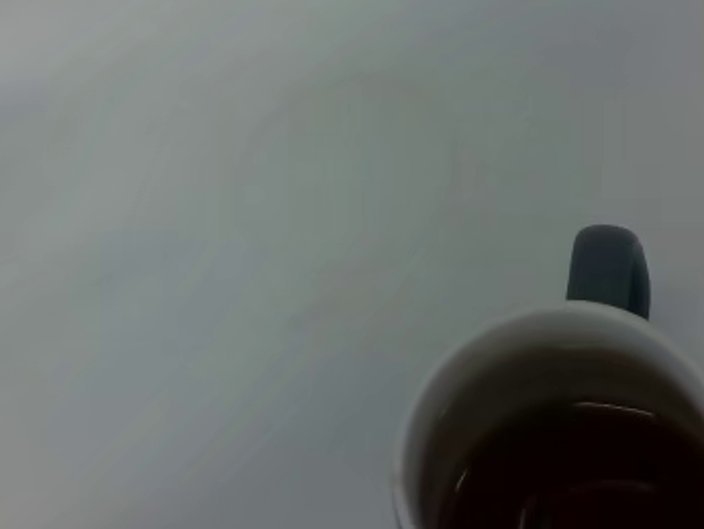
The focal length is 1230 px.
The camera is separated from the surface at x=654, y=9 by 43.1 cm.
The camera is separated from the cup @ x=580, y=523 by 35.2 cm.
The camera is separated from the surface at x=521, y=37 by 44.0 cm.
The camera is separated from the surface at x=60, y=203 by 46.0 cm.
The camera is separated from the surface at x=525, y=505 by 35.2 cm.
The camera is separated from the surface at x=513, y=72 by 43.4 cm.
